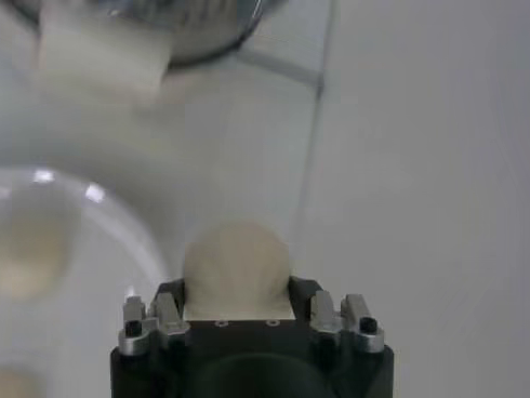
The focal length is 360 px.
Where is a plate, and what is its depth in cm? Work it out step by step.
Location: (50, 334)
Edges: (20, 169), (20, 366)
Apparent span = 366 - 169 = 197 px
Physical span ≈ 20.1 cm
Distance from the camera = focal length × physical span / apparent span = 360 × 20.1 / 197 = 36.7 cm
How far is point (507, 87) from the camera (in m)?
0.793
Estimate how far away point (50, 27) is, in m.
0.215
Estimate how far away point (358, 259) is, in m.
0.573
